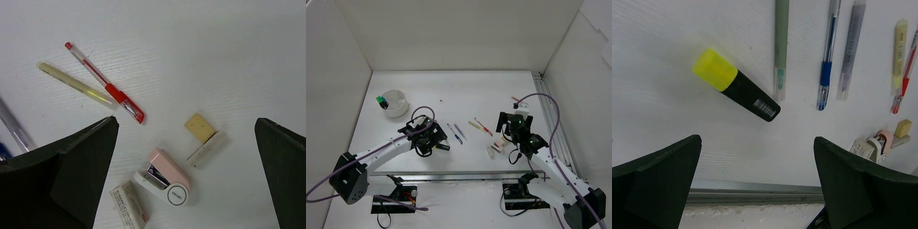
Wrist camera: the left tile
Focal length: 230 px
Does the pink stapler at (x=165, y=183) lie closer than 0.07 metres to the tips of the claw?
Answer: Nope
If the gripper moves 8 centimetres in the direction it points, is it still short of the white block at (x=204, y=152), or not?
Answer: Nope
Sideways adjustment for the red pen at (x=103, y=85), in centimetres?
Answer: left 10.4
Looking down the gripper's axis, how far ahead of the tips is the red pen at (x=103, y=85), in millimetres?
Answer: 118
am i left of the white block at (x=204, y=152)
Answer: Yep
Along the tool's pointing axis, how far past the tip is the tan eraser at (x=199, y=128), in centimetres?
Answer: 6.5
